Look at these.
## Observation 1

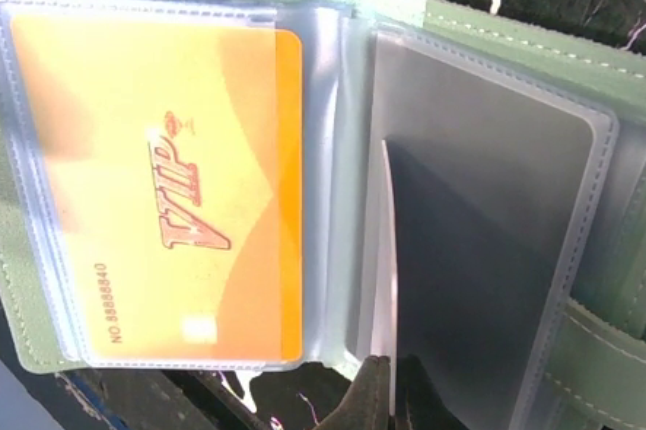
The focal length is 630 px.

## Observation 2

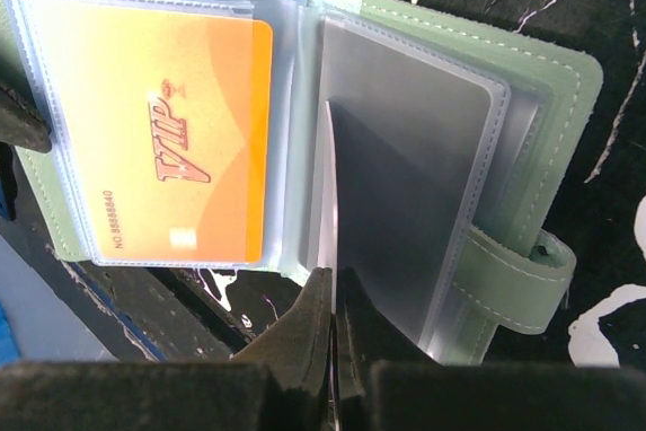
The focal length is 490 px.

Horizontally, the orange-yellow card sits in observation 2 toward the left.
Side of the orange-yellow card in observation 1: left.
